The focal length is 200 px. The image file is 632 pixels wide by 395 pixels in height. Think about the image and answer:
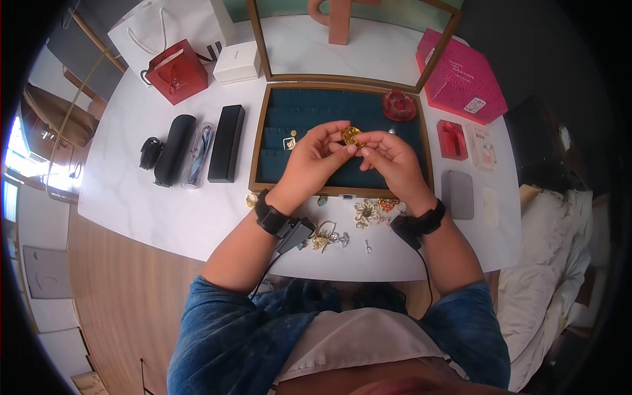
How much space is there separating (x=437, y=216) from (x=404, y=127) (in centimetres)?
19.9

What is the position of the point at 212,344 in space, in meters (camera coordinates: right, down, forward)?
(-0.122, 0.175, 0.167)

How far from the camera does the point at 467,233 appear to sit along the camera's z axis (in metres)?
0.371

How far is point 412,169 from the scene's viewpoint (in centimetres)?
28.6

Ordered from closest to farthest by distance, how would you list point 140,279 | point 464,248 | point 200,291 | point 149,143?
point 200,291 → point 464,248 → point 149,143 → point 140,279

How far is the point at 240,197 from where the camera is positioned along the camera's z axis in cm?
37.9

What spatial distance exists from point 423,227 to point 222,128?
1.415ft

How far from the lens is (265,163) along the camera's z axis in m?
0.369

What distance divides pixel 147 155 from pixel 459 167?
2.456ft

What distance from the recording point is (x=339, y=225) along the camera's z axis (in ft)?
1.204

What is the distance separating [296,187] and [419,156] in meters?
0.267

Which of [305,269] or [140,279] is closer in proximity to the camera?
[305,269]

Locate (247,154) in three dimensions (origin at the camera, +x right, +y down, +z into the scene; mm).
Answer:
(-141, -88, 396)

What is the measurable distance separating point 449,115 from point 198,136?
634 millimetres

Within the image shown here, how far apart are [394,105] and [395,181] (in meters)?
0.190

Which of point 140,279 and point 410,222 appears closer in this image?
point 410,222

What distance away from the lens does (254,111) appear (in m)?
0.415

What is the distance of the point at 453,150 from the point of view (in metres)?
0.362

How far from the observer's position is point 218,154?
0.363 m

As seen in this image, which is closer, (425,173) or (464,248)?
(464,248)

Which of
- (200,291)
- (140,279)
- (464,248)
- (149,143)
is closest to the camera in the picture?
(200,291)

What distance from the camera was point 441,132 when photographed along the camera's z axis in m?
0.380

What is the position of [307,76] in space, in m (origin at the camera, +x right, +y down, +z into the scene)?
(-0.017, -0.266, 0.391)
